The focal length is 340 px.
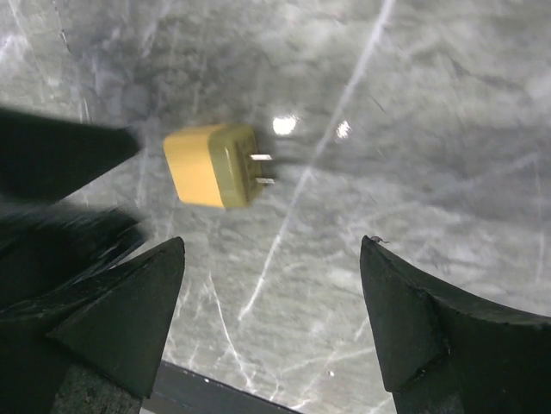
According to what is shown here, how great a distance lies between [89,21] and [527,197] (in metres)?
0.245

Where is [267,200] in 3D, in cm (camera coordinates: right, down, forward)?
(-0.9, -0.3, 20.5)

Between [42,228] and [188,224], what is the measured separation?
14.4 cm

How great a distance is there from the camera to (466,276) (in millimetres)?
181

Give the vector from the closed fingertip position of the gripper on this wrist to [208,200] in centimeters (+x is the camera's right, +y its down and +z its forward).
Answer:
(-3.5, -2.1, 3.7)

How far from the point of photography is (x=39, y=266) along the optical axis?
10.2 centimetres

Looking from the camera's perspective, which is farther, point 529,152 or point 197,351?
point 197,351

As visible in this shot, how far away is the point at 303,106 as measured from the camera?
169mm

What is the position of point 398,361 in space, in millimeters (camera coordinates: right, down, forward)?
(34, 46, 98)

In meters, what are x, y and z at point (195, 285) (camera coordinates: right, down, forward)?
(-0.070, 0.064, 0.273)

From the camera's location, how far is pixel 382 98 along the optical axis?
0.503 ft

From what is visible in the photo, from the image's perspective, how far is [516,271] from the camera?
0.169 metres

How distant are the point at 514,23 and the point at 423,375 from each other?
12.7 cm

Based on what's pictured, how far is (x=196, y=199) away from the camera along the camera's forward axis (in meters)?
0.190

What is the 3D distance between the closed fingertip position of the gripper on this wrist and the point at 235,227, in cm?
8.1

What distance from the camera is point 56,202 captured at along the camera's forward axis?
0.186 m

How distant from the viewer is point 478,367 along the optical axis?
58 mm

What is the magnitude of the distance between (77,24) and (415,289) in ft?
0.742

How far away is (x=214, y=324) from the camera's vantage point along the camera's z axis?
0.291 meters

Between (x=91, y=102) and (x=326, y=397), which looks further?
(x=326, y=397)

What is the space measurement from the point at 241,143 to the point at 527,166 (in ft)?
0.428

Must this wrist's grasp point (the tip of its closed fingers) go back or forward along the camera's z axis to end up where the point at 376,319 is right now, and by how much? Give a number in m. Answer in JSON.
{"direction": "back", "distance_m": 0.028}

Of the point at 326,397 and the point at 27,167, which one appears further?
the point at 326,397

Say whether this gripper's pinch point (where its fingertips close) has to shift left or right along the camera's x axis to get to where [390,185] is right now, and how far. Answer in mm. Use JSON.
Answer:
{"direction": "right", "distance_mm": 60}

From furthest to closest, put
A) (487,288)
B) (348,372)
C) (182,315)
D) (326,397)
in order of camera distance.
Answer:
1. (182,315)
2. (326,397)
3. (348,372)
4. (487,288)

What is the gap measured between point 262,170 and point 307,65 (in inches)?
2.50

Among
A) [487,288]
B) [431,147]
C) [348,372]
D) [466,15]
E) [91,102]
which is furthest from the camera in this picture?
[348,372]
